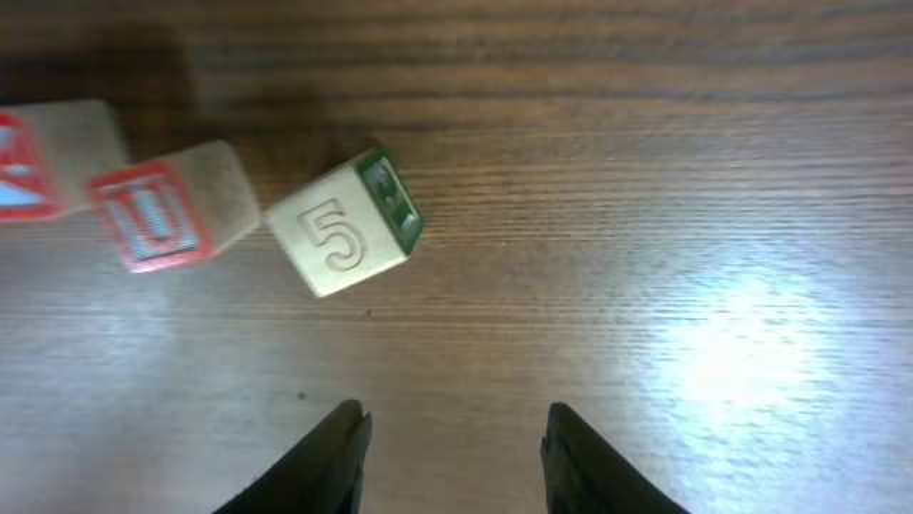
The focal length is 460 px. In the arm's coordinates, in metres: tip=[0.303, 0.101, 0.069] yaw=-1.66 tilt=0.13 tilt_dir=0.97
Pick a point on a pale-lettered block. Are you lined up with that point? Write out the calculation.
Pale-lettered block: pixel (176, 204)
Going straight down, the gripper lands at: (477, 275)
Gap right in the picture ~ -0.086 m
Gap up in the picture ~ 0.032 m
Picture right, in the arm's axes = (cos(yaw), sin(yaw)) = (cos(-1.66), sin(-1.66)) = (-0.089, -0.996)
Picture up, in the arm's axes = (-sin(yaw), cos(yaw)) = (0.996, -0.089)
Move = gap right * picture right + gap up * picture up = -0.086 * (-0.089, -0.996) + 0.032 * (0.996, -0.089) = (0.040, 0.083) m
Goal = tip + move = (0.303, 0.101) + (0.040, 0.083) = (0.343, 0.184) m
Length of the move = sqrt(0.040**2 + 0.083**2) = 0.092 m
Lined up (within 0.02 m)? 0.092 >= 0.02, so no
